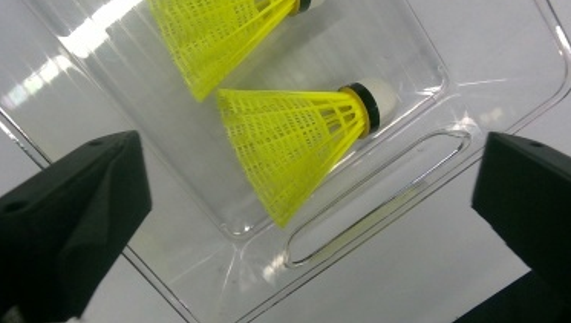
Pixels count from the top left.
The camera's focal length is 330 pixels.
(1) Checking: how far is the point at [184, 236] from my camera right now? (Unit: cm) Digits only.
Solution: 19.0
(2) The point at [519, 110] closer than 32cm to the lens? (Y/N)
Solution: Y
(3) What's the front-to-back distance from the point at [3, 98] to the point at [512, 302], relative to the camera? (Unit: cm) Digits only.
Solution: 5.0
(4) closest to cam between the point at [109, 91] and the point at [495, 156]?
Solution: point at [495, 156]
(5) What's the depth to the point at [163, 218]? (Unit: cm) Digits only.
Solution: 18.7
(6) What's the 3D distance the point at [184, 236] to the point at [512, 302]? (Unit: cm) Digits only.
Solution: 22.2
